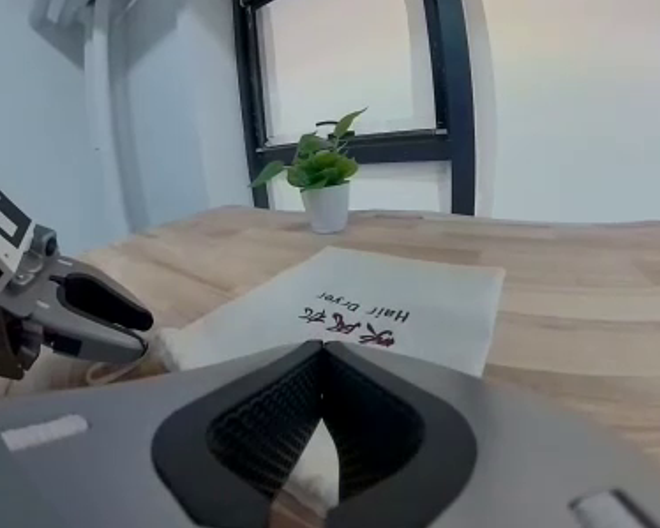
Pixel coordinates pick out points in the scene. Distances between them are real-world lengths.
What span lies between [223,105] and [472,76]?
3.235ft

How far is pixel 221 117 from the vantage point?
3.275ft

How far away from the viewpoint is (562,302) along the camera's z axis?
23.1 cm

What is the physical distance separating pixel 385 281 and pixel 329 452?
0.669 feet

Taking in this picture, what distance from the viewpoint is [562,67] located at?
1.678 ft

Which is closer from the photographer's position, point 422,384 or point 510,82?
point 422,384

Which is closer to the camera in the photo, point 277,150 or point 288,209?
point 277,150

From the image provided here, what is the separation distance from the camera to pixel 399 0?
630 mm

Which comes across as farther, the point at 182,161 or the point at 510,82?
the point at 182,161

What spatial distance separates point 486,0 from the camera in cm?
52.0

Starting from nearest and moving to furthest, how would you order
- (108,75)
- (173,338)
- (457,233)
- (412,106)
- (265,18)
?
(173,338) → (457,233) → (412,106) → (265,18) → (108,75)

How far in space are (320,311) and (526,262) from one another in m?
0.284

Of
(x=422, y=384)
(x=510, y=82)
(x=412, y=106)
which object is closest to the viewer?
(x=422, y=384)

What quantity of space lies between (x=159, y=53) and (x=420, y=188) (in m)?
1.344

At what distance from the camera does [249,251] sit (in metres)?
0.482

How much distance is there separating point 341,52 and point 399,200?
618 millimetres

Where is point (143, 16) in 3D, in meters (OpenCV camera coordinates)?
(-1.017, -1.248, 0.877)

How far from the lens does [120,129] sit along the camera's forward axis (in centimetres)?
127.9

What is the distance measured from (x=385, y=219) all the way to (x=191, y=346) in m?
0.460

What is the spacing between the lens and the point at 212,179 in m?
1.034

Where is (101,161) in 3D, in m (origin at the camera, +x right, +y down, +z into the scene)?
(-1.271, -0.509, 1.147)

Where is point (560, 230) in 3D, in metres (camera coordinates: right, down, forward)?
(0.419, -0.045, 0.395)

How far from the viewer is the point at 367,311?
271 millimetres
